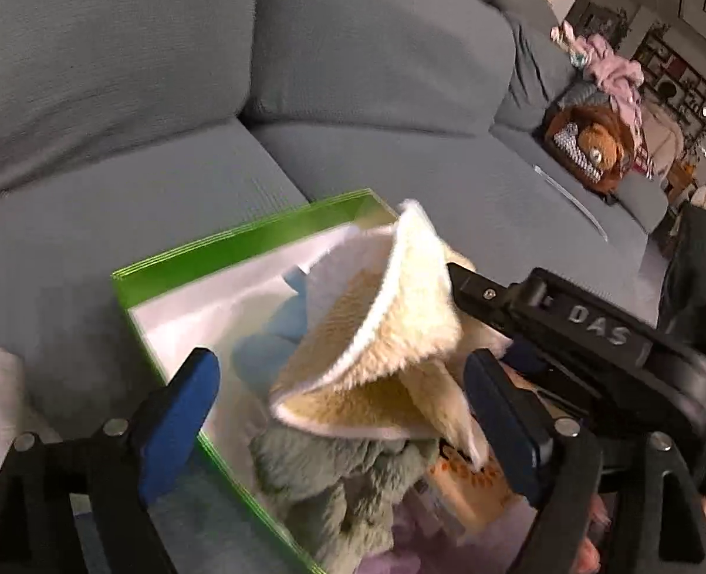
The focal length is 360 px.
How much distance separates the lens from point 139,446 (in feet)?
0.216

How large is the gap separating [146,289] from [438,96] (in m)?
0.589

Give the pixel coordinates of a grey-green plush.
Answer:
(344, 479)

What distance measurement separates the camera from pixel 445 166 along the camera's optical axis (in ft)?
1.815

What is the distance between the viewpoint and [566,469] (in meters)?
0.060

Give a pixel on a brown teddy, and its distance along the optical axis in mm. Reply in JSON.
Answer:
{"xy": [596, 150], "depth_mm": 863}

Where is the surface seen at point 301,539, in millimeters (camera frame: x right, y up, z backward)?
(-20, -103, -119)

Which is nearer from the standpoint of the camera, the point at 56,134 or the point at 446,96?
the point at 56,134

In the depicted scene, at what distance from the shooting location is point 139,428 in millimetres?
71

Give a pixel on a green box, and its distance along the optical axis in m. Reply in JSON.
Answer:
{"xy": [250, 241], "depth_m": 0.213}

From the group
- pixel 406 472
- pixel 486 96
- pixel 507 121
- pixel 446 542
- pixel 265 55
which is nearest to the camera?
pixel 406 472

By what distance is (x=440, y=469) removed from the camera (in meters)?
0.154

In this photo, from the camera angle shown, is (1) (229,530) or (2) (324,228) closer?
(1) (229,530)

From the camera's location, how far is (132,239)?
25.1 cm

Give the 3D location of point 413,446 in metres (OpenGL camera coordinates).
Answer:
(0.027, -0.071, -0.147)

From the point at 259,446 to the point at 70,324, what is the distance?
0.173 m

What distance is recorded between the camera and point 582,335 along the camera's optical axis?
96 mm

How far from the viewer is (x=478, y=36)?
0.552 metres

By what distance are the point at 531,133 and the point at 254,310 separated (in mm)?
1133

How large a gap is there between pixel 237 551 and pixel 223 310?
0.145 meters
